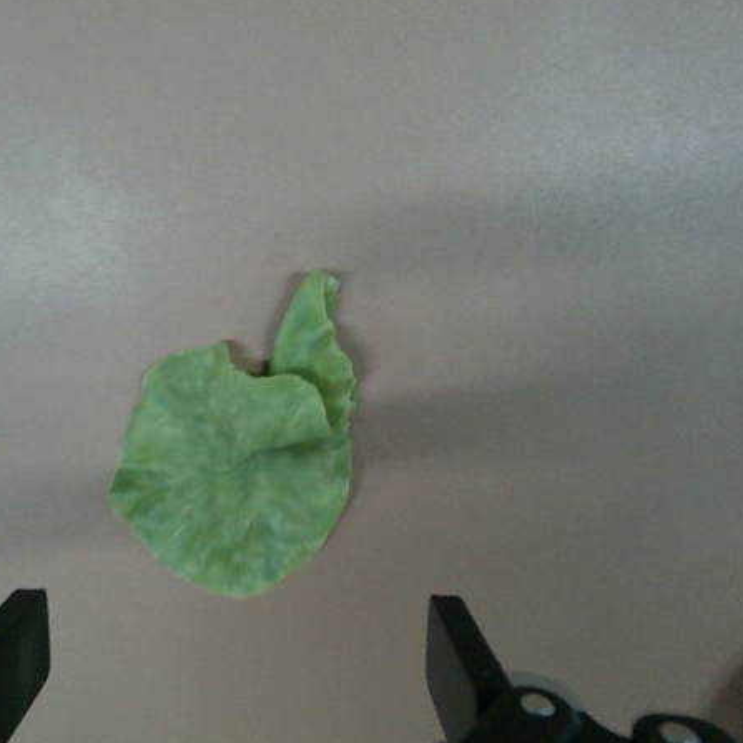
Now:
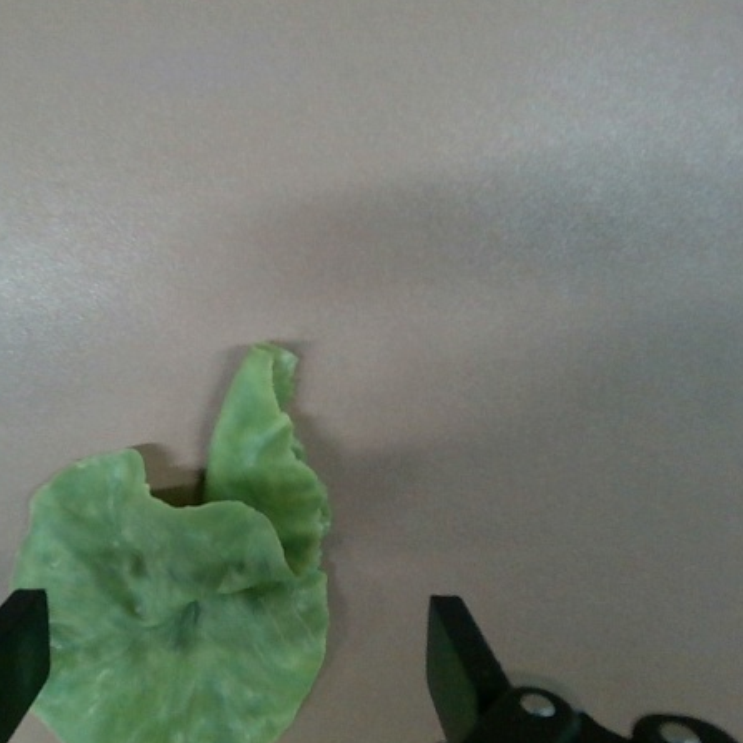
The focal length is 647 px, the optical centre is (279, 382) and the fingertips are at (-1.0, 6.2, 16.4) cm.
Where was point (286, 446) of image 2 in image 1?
[330, 343]
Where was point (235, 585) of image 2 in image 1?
[289, 440]
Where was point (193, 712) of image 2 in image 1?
[250, 537]
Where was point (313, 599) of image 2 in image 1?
[341, 457]
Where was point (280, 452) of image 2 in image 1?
[325, 347]
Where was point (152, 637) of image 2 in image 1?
[223, 480]
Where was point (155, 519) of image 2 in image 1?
[234, 390]
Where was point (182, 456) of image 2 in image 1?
[253, 350]
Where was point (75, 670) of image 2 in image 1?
[166, 504]
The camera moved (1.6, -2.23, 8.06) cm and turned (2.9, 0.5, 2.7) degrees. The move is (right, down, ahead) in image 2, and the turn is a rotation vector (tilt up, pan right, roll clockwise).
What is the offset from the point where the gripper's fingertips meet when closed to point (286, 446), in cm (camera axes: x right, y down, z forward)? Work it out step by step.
In image 1: (330, 343)
Lens distortion: small
With the camera's turn undone = (330, 343) rotated by (-2.9, -0.5, -2.7) degrees = (323, 374)
Disparity in y = 374 − 446 = -72 px
Pixels from centre = 374 − 382 = -8 px
Depth = (focal length × move down − pixels from centre × move ahead) / disparity = (647 × (-2.23) − (-8) × 8.06) / (-72) = (-1442.81 − (-64.48)) / (-72) = -1378.33 / (-72) = 19.1 cm
Right of the camera = (x − centre x) × depth / focal length = (286 − 279) × 19.1 / 647 = 0.2 cm
Down from the camera = (y − centre y) × depth / focal length = (446 − 382) × 19.1 / 647 = 1.9 cm
Offset = (right, down, depth) − fingertips = (0.2, 1.9, 19.1) − (-1.0, 6.2, 16.4) = (1.2, -4.3, 2.7) cm
Is that point where the fingertips would close? no
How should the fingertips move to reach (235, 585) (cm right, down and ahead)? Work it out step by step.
In image 1: (289, 440)
Lens distortion: small
With the camera's turn undone = (289, 440) rotated by (-2.9, -0.5, -2.7) degrees = (287, 473)
Disparity in y = 473 − 585 = -112 px
Pixels from centre = 473 − 382 = 91 px
Depth = (focal length × move down − pixels from centre × move ahead) / disparity = (647 × (-2.23) − 91 × 8.06) / (-112) = (-1442.81 − 733.46) / (-112) = -2176.27 / (-112) = 19.4 cm
Right of the camera = (x − centre x) × depth / focal length = (235 − 279) × 19.4 / 647 = -1.3 cm
Down from the camera = (y − centre y) × depth / focal length = (585 − 382) × 19.4 / 647 = 6.1 cm
Offset = (right, down, depth) − fingertips = (-1.3, 6.1, 19.4) − (-1.0, 6.2, 16.4) = (-0.3, -0.1, 3.0) cm
Is that point where the fingertips would close? no
